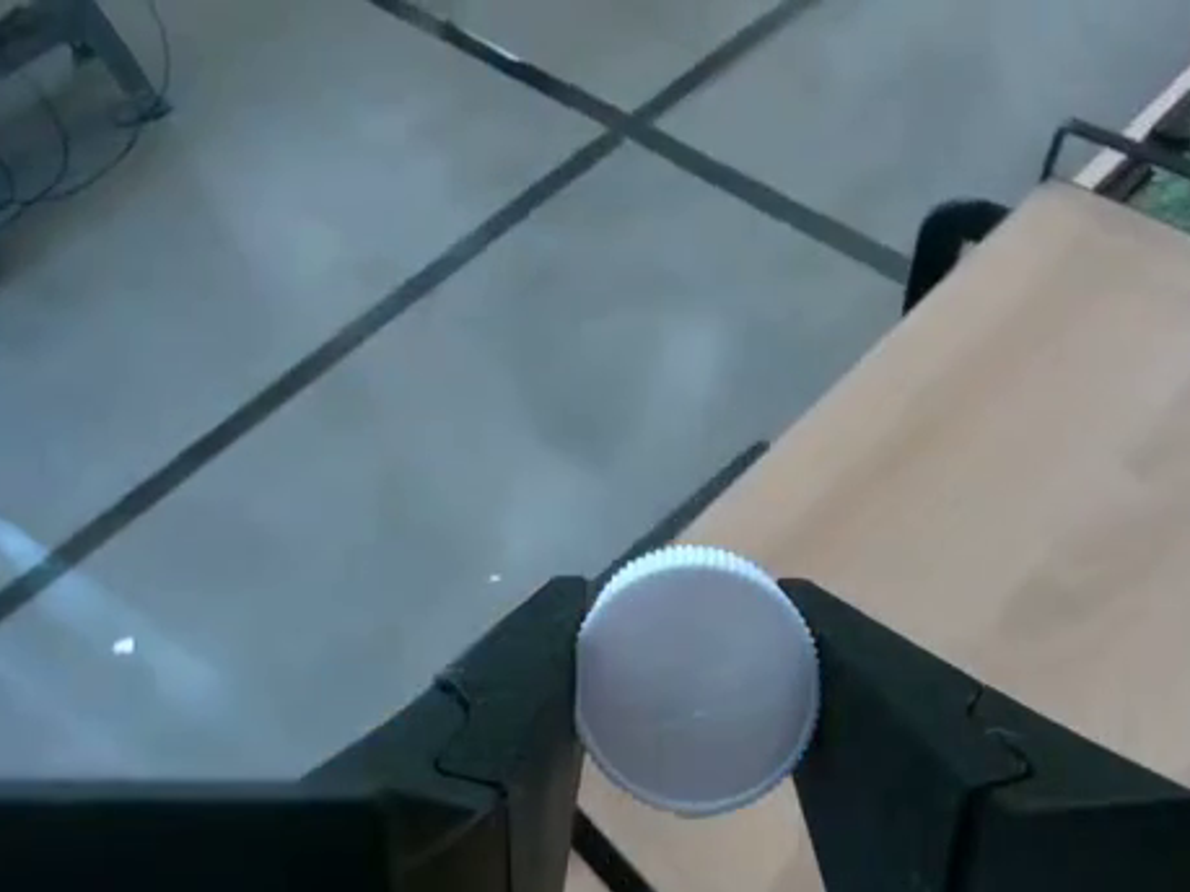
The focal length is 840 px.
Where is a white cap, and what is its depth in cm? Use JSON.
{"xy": [696, 644], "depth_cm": 8.6}
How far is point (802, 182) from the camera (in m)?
1.876
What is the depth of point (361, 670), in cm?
143.4
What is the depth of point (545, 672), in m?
0.077
